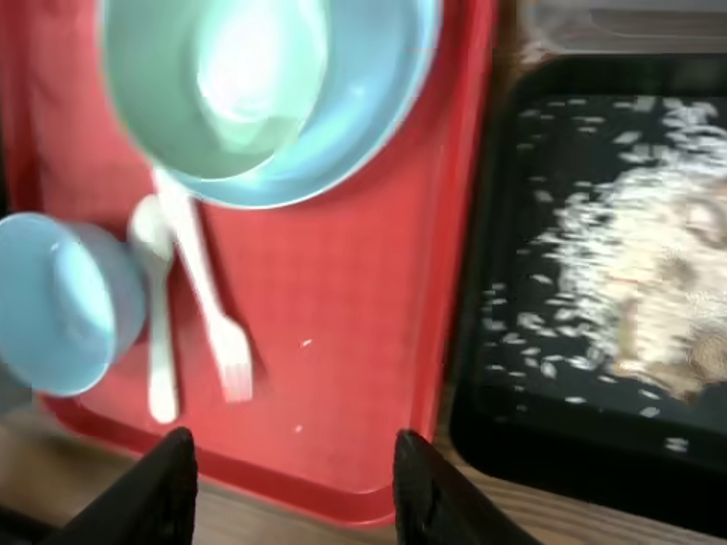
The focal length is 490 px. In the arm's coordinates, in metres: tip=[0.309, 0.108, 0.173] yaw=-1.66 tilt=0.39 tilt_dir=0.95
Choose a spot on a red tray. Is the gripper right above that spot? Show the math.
Red tray: at (336, 264)
Going straight down, the gripper lands at: (410, 263)
Gap right in the picture: about -0.040 m
Gap up in the picture: about -0.004 m
Picture right, in the arm's axes = (cos(yaw), sin(yaw)) = (cos(-1.66), sin(-1.66)) = (-0.089, -0.996)
Picture up, in the arm's axes = (-sin(yaw), cos(yaw)) = (0.996, -0.089)
Move = gap right * picture right + gap up * picture up = -0.040 * (-0.089, -0.996) + (-0.004) * (0.996, -0.089) = (0.000, 0.040) m
Goal = tip + move = (0.309, 0.108) + (0.000, 0.040) = (0.309, 0.148) m
Length of the move = sqrt(0.000^2 + 0.040^2) = 0.040 m
Lined up (within 0.02 m)? 0.040 >= 0.02, so no
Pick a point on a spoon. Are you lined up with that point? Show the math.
Spoon: at (149, 232)
Going straight down, the gripper lands at: (410, 263)
Gap right in the picture: about -0.165 m
Gap up in the picture: about 0.007 m
Picture right, in the arm's axes = (cos(yaw), sin(yaw)) = (cos(-1.66), sin(-1.66)) = (-0.089, -0.996)
Picture up, in the arm's axes = (-sin(yaw), cos(yaw)) = (0.996, -0.089)
Move = gap right * picture right + gap up * picture up = -0.165 * (-0.089, -0.996) + 0.007 * (0.996, -0.089) = (0.022, 0.164) m
Goal = tip + move = (0.309, 0.108) + (0.022, 0.164) = (0.331, 0.272) m
Length of the move = sqrt(0.022^2 + 0.164^2) = 0.165 m
Lined up (within 0.02 m)? 0.165 >= 0.02, so no
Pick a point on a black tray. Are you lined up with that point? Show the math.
Black tray: at (582, 451)
Going straight down, the gripper lands at: (410, 263)
Gap right in the picture: about 0.091 m
Gap up in the picture: about -0.088 m
Picture right, in the arm's axes = (cos(yaw), sin(yaw)) = (cos(-1.66), sin(-1.66)) = (-0.089, -0.996)
Picture up, in the arm's axes = (-sin(yaw), cos(yaw)) = (0.996, -0.089)
Move = gap right * picture right + gap up * picture up = 0.091 * (-0.089, -0.996) + (-0.088) * (0.996, -0.089) = (-0.096, -0.083) m
Goal = tip + move = (0.309, 0.108) + (-0.096, -0.083) = (0.213, 0.025) m
Length of the move = sqrt((-0.096)^2 + (-0.083)^2) = 0.127 m
Lined up (within 0.02 m)? 0.127 >= 0.02, so no
